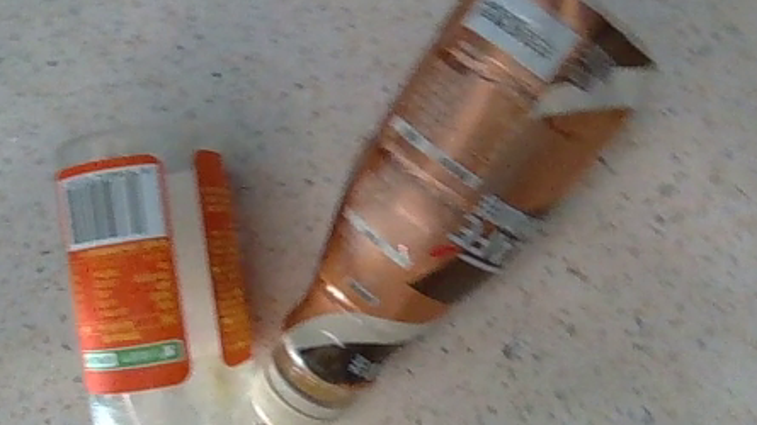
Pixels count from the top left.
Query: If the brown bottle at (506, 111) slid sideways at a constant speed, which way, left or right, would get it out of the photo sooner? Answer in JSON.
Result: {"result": "right"}
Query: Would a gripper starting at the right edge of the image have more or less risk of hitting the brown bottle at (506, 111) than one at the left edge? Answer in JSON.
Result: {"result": "more"}
